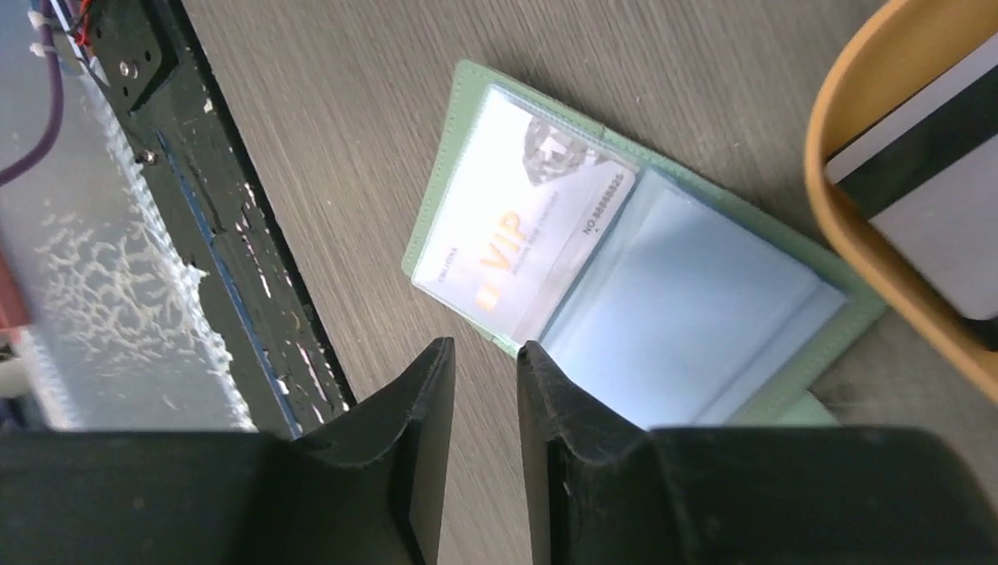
Measured left/right from the fingertips, the pale green folding card holder at (784, 405) sits 10.1 cm to the right.
